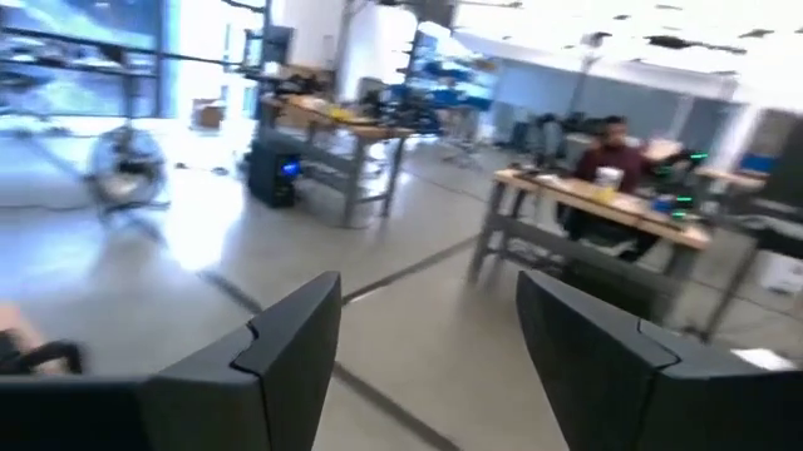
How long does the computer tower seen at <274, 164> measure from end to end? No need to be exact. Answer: approx. 0.7m
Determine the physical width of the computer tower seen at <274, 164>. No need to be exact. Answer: approx. 0.5m
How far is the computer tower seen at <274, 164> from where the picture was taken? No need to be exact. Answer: approx. 3.6m
